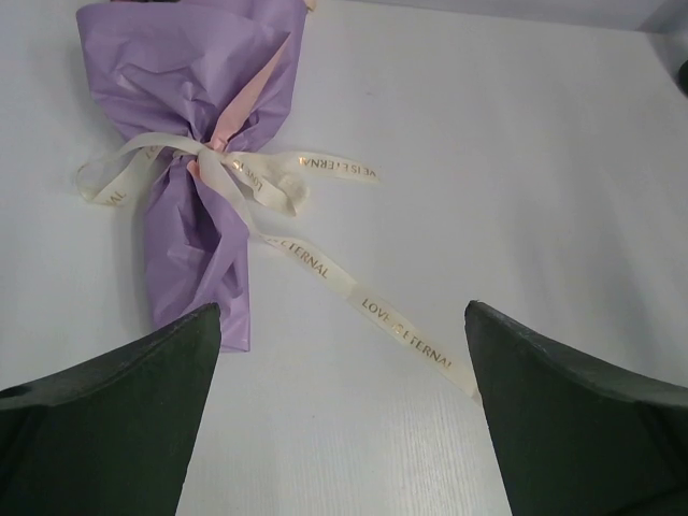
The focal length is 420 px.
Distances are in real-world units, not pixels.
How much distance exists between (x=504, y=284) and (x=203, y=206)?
0.335 metres

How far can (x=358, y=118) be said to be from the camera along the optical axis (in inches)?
20.79

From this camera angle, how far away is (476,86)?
59.7 centimetres

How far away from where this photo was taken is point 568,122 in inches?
23.99

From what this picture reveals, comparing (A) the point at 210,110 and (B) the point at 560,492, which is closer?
(B) the point at 560,492

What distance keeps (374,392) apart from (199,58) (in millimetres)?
358

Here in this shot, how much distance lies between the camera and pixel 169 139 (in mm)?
391

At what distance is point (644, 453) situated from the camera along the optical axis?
6.1cm

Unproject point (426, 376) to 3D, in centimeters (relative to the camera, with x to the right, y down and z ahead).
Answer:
(7.9, 11.6, 42.2)

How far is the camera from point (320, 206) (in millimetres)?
469

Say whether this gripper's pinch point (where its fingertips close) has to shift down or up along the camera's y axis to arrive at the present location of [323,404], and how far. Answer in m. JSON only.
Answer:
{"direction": "down", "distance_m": 0.116}

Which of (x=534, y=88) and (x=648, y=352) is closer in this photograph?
(x=648, y=352)

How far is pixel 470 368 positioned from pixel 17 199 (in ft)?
1.573

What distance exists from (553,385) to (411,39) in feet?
2.062

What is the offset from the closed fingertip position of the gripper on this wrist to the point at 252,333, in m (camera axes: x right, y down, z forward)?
(-0.090, 0.052, 0.253)

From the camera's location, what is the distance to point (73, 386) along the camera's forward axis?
7.7 cm

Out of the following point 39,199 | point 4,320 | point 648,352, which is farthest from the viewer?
point 648,352

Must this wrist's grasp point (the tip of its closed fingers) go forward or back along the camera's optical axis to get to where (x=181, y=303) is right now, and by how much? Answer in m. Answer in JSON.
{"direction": "forward", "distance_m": 0.208}

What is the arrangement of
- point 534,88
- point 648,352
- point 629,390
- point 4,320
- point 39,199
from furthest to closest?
point 534,88 → point 648,352 → point 39,199 → point 4,320 → point 629,390

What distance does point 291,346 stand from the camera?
1.332ft

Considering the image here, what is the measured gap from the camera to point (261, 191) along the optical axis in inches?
17.87

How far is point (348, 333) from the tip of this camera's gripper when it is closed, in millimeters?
278

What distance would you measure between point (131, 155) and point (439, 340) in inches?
14.98

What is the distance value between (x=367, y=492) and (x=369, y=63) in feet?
1.689

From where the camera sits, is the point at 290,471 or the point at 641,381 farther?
the point at 290,471

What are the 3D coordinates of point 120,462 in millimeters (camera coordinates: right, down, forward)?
(-45, 40, 83)

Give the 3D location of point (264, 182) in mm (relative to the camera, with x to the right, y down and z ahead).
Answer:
(-90, -86, 456)
